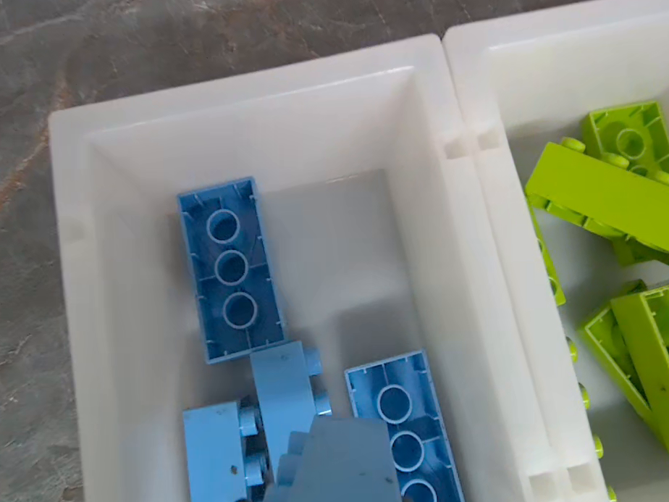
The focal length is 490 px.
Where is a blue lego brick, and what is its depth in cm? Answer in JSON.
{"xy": [221, 229], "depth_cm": 19.5}
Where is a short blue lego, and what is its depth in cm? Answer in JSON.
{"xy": [226, 455], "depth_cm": 16.8}
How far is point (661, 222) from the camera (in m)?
0.171
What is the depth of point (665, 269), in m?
0.210
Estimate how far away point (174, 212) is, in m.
0.195
